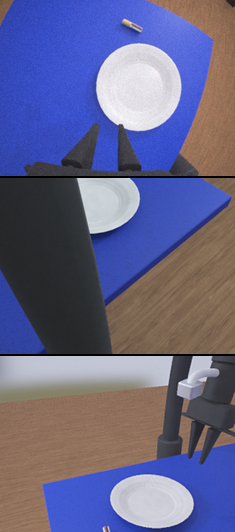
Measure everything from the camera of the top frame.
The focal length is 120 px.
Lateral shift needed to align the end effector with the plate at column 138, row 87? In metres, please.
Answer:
0.058 metres right
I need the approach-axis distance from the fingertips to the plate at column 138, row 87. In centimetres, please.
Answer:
approx. 14.1 centimetres
